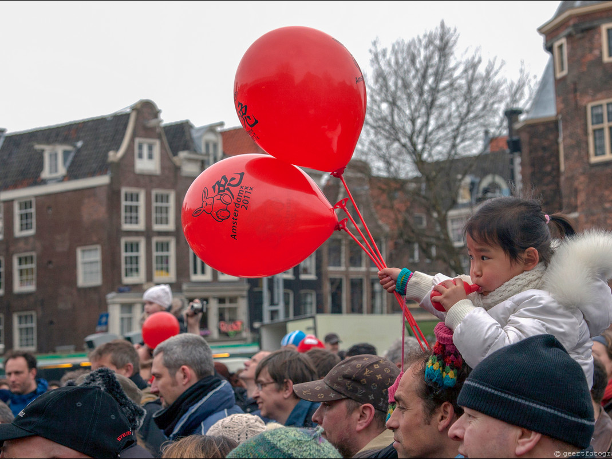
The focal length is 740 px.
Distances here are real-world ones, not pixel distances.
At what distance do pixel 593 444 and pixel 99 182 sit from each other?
30.2 meters

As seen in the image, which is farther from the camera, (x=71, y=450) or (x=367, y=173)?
(x=367, y=173)

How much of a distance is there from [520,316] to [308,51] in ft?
5.01

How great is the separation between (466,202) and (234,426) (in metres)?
43.8

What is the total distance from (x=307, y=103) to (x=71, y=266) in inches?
1247

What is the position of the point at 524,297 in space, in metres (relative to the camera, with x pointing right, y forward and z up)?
(0.74, 2.52, -0.23)

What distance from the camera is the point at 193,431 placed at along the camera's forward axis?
15.5 feet

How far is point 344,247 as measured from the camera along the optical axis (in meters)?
31.5

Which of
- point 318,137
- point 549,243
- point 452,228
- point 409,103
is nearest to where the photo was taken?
point 549,243

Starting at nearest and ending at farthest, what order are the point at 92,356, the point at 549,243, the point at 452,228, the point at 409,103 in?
the point at 549,243 → the point at 92,356 → the point at 409,103 → the point at 452,228

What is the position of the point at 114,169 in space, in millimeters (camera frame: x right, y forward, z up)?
(-8298, 32204, 2614)

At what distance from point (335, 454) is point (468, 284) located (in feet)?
3.46

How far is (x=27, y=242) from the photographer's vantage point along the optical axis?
34.2m

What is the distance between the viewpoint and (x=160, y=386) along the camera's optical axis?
192 inches

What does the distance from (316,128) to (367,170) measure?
23.4 metres

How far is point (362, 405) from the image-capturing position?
3.59m

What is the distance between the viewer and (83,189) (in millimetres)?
33082

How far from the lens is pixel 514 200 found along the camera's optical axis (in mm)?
2680

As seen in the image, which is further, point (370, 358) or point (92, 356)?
point (92, 356)

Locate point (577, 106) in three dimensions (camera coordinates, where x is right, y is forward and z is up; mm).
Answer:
(9291, 25451, 4224)

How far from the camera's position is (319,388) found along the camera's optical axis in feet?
12.1

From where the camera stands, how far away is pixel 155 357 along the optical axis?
5.01 m

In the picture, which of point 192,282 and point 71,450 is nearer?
point 71,450
